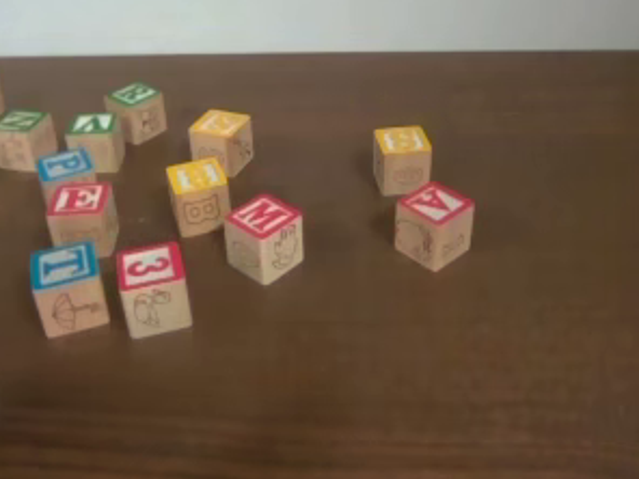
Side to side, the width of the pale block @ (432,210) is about 43 mm.
